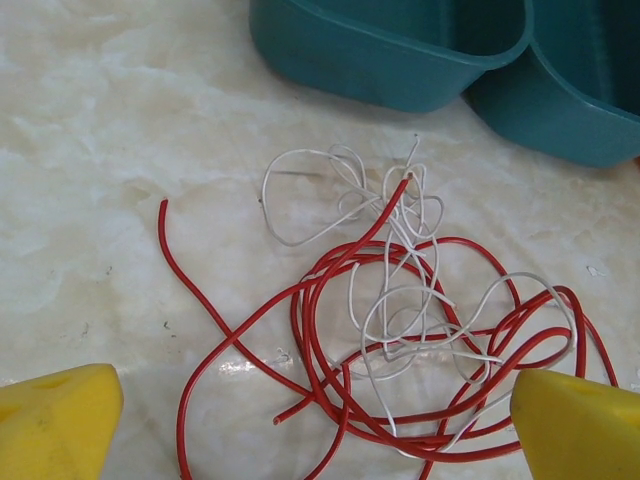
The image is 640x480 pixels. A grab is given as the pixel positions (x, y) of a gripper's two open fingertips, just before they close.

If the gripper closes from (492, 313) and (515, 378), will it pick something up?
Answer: Yes

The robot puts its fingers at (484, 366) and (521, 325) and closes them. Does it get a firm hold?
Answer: No

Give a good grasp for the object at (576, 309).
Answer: [[494, 320], [513, 370]]

